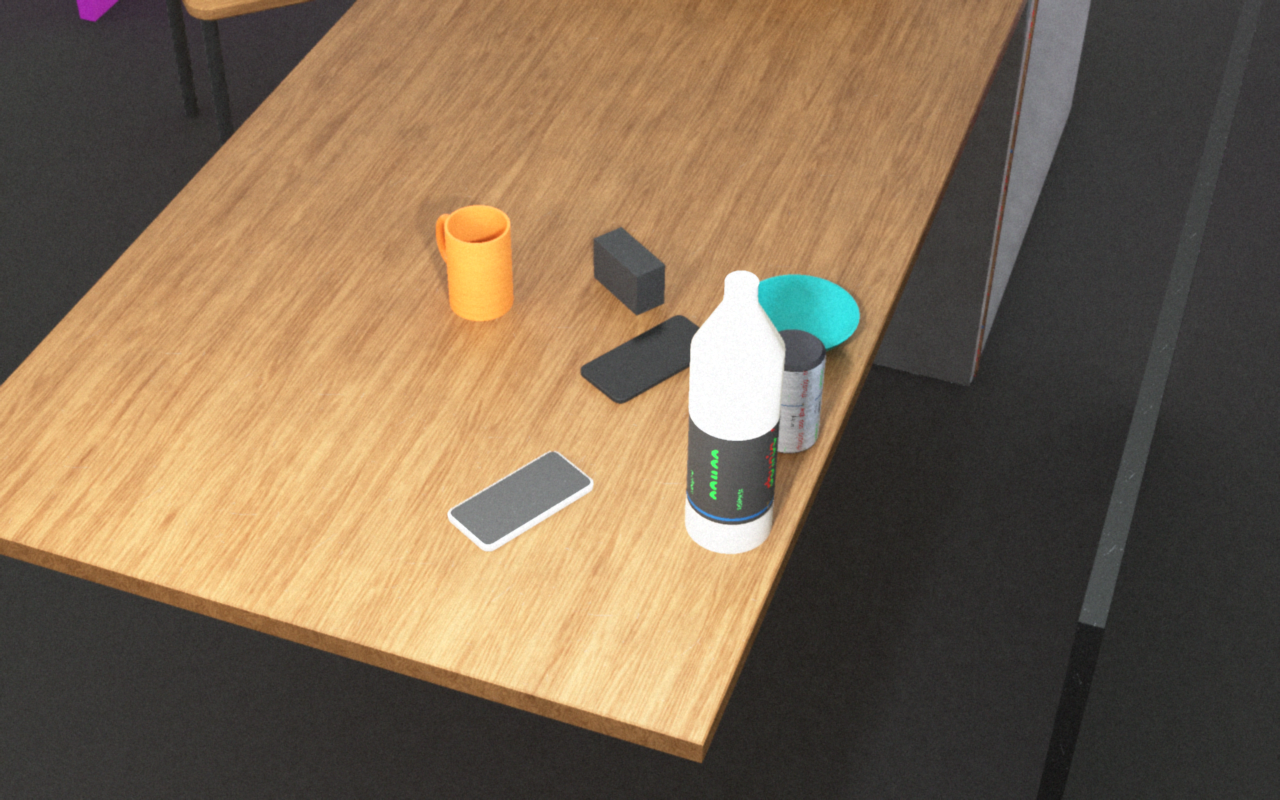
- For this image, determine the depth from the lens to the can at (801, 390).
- Close to 2.00 m.
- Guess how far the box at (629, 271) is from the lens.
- 2.21 m.
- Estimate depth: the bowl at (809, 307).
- It's 2.24 m away.
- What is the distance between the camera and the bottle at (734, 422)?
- Roughly 1.84 m from the viewpoint.
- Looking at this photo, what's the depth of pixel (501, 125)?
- Roughly 2.52 m.
